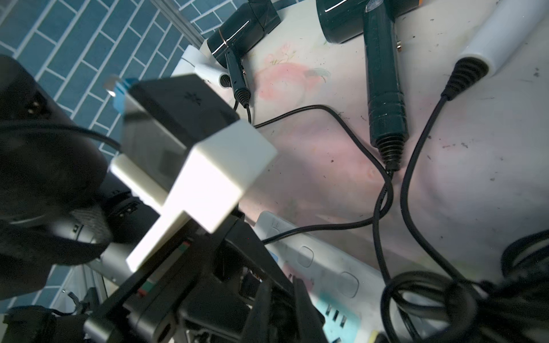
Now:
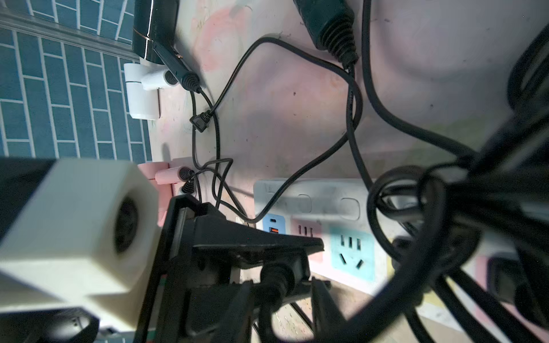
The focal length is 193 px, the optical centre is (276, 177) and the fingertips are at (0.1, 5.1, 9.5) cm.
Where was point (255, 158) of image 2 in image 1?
[269, 189]
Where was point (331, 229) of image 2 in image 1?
[322, 294]
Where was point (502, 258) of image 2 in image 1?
out of view
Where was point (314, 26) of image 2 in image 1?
[376, 129]
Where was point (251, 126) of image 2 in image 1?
[279, 162]
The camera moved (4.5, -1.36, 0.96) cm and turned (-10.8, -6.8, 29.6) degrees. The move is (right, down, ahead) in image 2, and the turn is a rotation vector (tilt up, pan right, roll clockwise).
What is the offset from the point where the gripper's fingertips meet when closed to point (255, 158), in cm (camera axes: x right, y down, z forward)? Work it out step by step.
Match in image 1: (269, 189)
Lens distortion: small
Corrected for the turn = (269, 189) rotated by (10.8, 6.8, -29.6) degrees = (289, 150)
Shift in x = 289 − 255 = 34 px
Pixels from centre = 289 − 276 = 13 px
Depth = (focal length × move right − pixels from centre × move ahead) ÷ shift = (193 × 4.5 − 13 × 0.96) ÷ 34 = (868.5 − 12.48) ÷ 34 = 856.02 ÷ 34 = 25.2 cm
Right of the camera ≈ -2.7 cm
Down from the camera ≈ -2.3 cm
From the fingertips = (right, down, depth) − fingertips = (-2.7, -2.3, 25.2) − (0.1, 5.1, 9.5) = (-2.8, -7.4, 15.7) cm
If I closed now, would that point be between the fingertips? no
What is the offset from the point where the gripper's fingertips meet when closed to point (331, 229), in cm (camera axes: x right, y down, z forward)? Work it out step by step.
Match in image 1: (322, 294)
Lens distortion: small, but non-square pixels can throw off triangulation
Estimated depth ≈ 15.7 cm
Right of the camera ≈ 4.5 cm
Down from the camera ≈ 3.9 cm
From the fingertips = (right, down, depth) − fingertips = (4.5, 3.9, 15.7) − (0.1, 5.1, 9.5) = (4.4, -1.2, 6.2) cm
If I closed now, would that point be between the fingertips? no
